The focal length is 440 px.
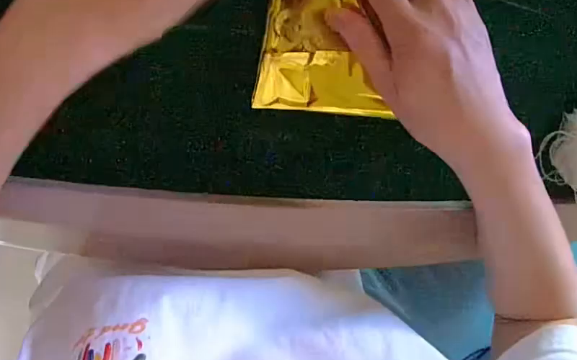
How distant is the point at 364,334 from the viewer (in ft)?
0.897

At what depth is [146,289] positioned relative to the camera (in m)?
0.243

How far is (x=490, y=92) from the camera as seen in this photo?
23.0 cm

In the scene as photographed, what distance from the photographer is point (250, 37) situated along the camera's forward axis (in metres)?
0.241

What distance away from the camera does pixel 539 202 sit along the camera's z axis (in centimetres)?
26.3

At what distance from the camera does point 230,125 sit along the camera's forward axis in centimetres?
25.8

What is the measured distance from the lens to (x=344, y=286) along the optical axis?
0.305m

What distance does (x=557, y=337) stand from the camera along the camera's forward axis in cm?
26.1
